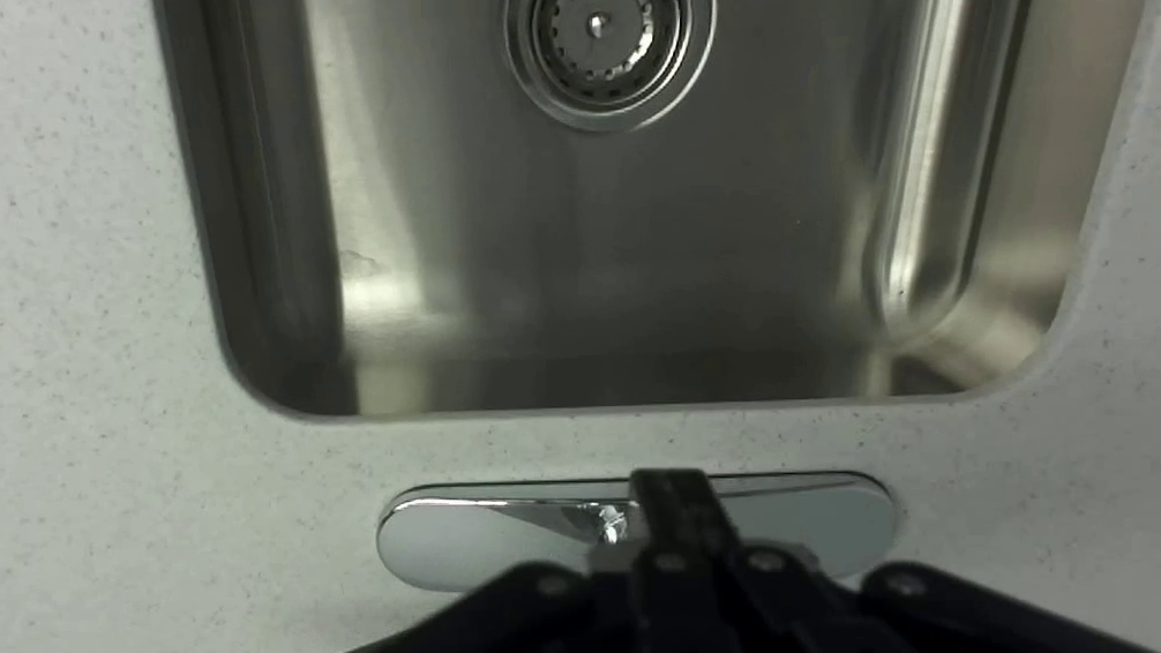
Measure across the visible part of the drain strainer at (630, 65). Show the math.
Actual span ≈ 10.6 cm
Edges: (512, 65), (701, 65)
Apparent span = 701 - 512 = 189 px
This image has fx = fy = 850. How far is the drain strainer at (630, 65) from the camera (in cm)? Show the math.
Depth = focal length * actual span / apparent span = 850 * 10.6 / 189 = 47.7 cm
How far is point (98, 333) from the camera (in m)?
0.37
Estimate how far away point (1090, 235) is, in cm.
36.8
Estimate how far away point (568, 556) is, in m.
0.42
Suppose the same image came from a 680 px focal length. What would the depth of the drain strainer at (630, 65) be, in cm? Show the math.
Depth = focal length * actual span / apparent span = 680 * 10.6 / 189 = 38.1 cm
